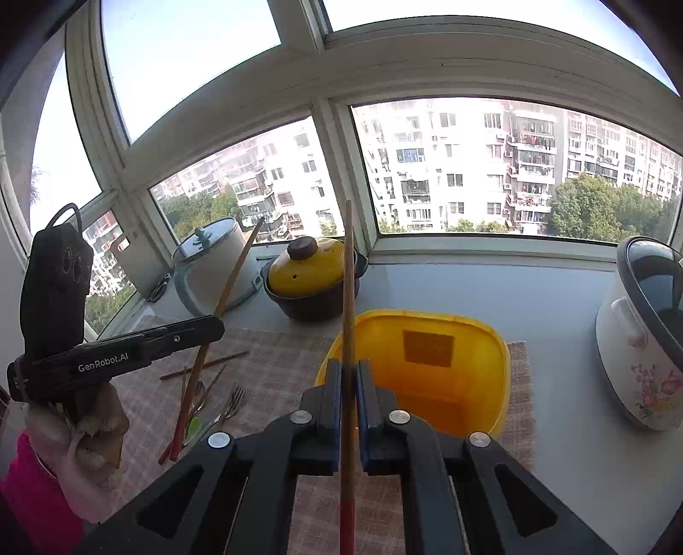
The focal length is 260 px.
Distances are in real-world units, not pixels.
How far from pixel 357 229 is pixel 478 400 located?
0.385 metres

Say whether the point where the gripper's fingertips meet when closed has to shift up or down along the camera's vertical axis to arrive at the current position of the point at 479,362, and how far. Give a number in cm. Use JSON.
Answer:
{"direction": "down", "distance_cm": 2.2}

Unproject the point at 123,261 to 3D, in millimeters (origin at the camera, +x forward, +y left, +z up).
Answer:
(621, 713, 116)

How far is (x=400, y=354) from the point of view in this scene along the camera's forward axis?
265 mm

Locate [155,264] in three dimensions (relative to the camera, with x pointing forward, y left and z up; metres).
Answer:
(0.738, 0.656, 0.114)

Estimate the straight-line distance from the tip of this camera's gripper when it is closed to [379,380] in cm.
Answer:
17.4

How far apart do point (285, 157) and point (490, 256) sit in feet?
1.531

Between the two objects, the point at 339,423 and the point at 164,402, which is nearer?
the point at 339,423

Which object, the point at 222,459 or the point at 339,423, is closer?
the point at 222,459

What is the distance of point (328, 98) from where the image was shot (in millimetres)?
342

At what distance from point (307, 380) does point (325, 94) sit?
445 mm

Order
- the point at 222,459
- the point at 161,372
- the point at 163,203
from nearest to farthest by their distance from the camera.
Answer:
the point at 222,459
the point at 161,372
the point at 163,203

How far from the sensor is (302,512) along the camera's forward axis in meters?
0.222

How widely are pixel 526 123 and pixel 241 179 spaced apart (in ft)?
2.019

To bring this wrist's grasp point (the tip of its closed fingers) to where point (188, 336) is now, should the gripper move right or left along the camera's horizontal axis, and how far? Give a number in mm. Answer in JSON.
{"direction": "left", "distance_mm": 104}

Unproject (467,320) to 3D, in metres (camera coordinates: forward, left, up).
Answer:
(0.203, -0.103, -0.020)

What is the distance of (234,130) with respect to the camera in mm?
412

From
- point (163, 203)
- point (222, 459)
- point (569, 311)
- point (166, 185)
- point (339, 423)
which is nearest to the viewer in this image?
point (222, 459)

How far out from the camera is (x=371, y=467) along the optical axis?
0.219ft

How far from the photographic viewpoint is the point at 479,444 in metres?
0.064

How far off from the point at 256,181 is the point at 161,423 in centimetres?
54.6

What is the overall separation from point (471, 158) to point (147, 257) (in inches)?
37.82

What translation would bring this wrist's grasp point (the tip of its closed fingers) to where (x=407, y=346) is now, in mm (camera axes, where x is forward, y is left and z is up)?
(123, -61, -13)

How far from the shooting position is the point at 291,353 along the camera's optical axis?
40.7 centimetres

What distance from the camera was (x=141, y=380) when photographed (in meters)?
0.434

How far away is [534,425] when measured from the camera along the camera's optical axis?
22.0 centimetres

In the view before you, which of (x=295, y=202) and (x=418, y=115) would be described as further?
(x=295, y=202)
